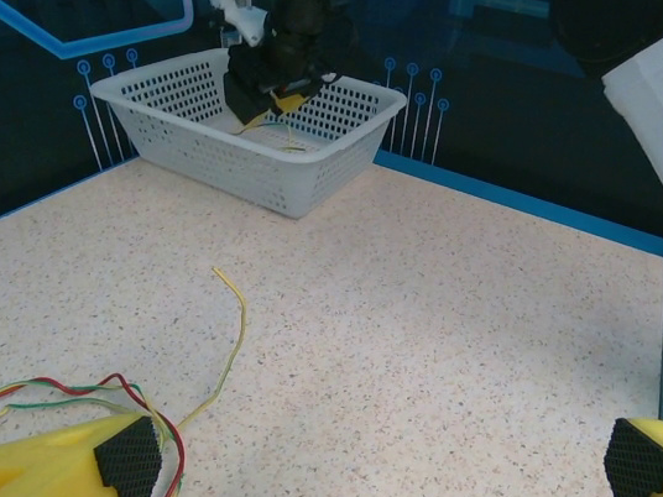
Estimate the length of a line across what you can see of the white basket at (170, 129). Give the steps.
Actual size ≈ 36.7 cm
Opposite edges: (95, 83), (370, 161)
Apparent size = sqrt((370 - 95)^2 + (161 - 83)^2) = 286 px
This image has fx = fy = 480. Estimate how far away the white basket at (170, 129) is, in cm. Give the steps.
Distance = focal length * actual size / apparent size = 480 * 36.7 / 286 = 61.6 cm
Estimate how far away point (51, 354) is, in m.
0.404
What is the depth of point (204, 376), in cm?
40.1
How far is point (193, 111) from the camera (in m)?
0.741
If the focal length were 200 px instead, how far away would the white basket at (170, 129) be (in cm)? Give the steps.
Distance = focal length * actual size / apparent size = 200 * 36.7 / 286 = 25.7 cm
